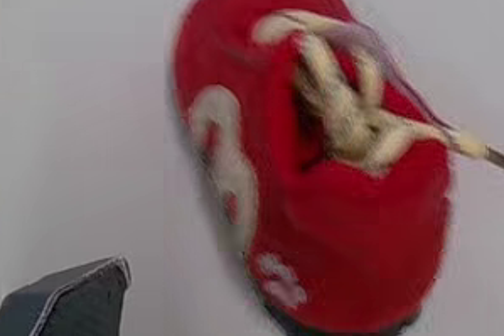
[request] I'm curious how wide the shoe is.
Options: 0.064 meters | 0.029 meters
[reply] 0.064 meters
